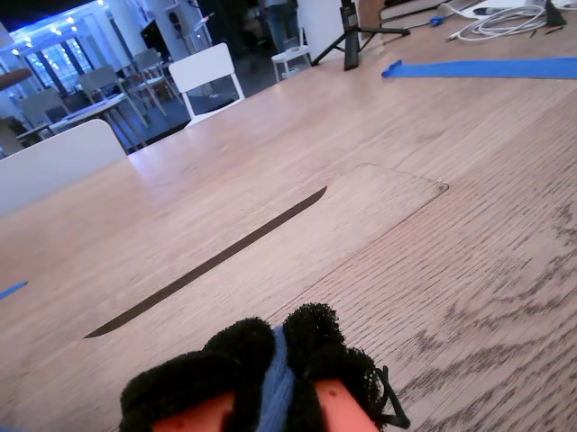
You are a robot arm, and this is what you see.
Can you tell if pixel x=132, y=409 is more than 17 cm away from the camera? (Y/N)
N.
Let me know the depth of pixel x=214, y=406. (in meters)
0.077 m.
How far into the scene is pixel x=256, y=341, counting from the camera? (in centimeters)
9.2 cm.
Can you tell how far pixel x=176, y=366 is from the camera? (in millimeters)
79 mm.
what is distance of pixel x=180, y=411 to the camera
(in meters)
0.074 m.
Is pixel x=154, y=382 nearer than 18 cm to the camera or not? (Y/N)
Y.
